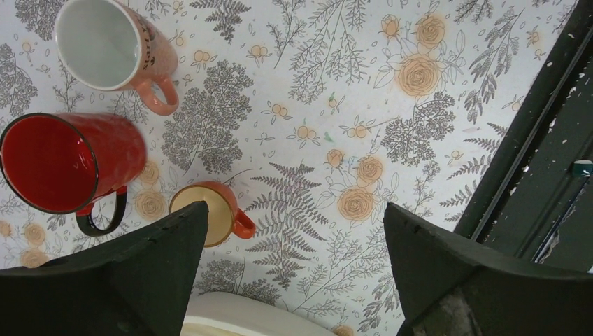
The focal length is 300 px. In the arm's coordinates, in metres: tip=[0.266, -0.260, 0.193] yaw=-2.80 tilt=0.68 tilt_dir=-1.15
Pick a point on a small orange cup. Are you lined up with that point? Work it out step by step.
Small orange cup: pixel (229, 220)
Spot straight below the gripper: (306, 157)
Offset right in the picture ≈ -0.072 m
Offset up in the picture ≈ -0.055 m
Picture right, in the arm's axes = (cos(yaw), sin(yaw)) = (cos(-2.80), sin(-2.80)) = (-0.942, -0.335)
Picture up, in the arm's axes = (-sin(yaw), cos(yaw)) = (0.335, -0.942)
Move = offset right × picture right + offset up × picture up = -0.072 × (-0.942, -0.335) + (-0.055) × (0.335, -0.942) = (0.049, 0.076) m
Target = tip + move = (0.266, -0.260) + (0.049, 0.076) = (0.315, -0.184) m
Length of the move = √(0.049² + 0.076²) = 0.090 m
Lined up (within 0.02 m)? 0.090 ≥ 0.02, so no
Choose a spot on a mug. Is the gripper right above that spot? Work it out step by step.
Mug: pixel (116, 52)
Spot straight below the gripper: (306, 157)
Offset right in the picture ≈ -0.175 m
Offset up in the picture ≈ 0.102 m
Picture right, in the arm's axes = (cos(yaw), sin(yaw)) = (cos(-2.80), sin(-2.80)) = (-0.942, -0.335)
Picture up, in the arm's axes = (-sin(yaw), cos(yaw)) = (0.335, -0.942)
Move = offset right × picture right + offset up × picture up = -0.175 × (-0.942, -0.335) + 0.102 × (0.335, -0.942) = (0.199, -0.037) m
Target = tip + move = (0.266, -0.260) + (0.199, -0.037) = (0.465, -0.297) m
Length of the move = √(0.199² + (-0.037)²) = 0.202 m
Lined up (within 0.02 m)? 0.202 ≥ 0.02, so no
